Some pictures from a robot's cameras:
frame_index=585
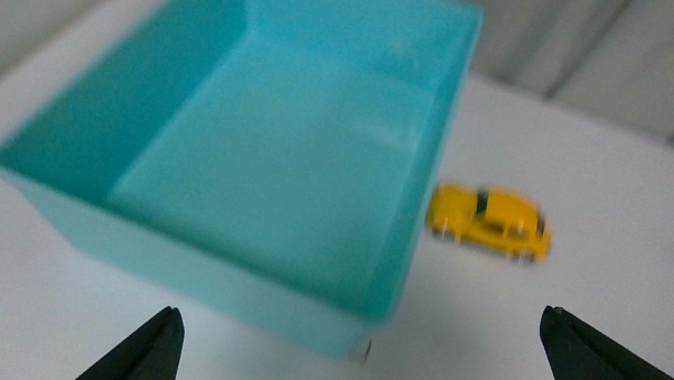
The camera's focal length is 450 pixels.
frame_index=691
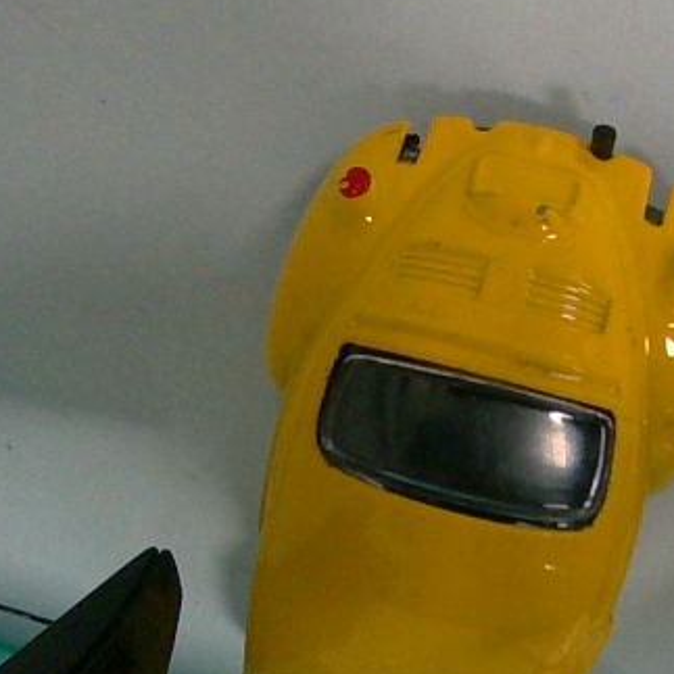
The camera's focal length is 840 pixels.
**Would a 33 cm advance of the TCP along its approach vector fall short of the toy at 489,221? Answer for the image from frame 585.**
no

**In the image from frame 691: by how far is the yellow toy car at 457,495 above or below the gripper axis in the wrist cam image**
up by 2.3 cm

